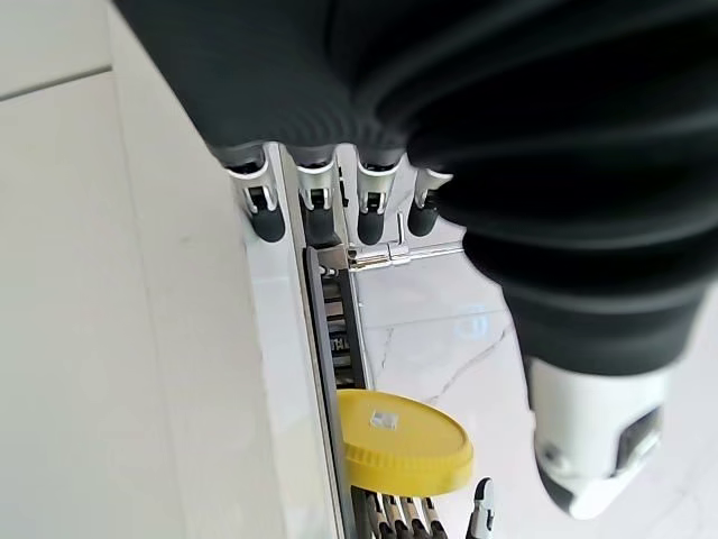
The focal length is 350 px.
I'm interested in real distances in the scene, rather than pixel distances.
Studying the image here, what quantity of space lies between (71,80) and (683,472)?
1.052 meters

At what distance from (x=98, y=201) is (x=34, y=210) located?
38mm

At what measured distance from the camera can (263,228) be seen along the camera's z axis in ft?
0.500

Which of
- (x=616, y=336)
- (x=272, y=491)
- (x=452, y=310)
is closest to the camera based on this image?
(x=616, y=336)

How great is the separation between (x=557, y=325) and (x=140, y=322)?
7.13 inches

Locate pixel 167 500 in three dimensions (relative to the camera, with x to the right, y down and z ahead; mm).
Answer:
(-96, 104, 171)

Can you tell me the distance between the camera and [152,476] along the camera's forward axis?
0.174 metres

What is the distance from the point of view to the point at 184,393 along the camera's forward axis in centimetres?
14.7

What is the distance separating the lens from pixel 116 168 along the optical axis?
0.171 meters

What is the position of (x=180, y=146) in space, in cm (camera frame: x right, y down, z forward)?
(-8.0, -6.1, 15.2)

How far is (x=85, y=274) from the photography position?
0.581 feet

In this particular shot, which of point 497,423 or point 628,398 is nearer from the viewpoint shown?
point 628,398

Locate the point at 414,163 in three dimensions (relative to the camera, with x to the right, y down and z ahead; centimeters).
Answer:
(1.0, -2.6, 7.3)

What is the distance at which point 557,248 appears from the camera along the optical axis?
2.43 inches

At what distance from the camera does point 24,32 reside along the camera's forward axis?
17.2cm

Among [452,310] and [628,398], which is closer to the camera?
[628,398]

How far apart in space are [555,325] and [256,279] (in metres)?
0.117

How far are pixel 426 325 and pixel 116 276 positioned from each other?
59.0 cm

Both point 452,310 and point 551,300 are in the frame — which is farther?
point 452,310

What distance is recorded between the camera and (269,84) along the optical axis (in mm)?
67

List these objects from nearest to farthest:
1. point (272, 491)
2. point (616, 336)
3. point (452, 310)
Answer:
1. point (616, 336)
2. point (272, 491)
3. point (452, 310)

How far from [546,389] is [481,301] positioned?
63.7 centimetres

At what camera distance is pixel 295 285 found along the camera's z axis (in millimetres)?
189
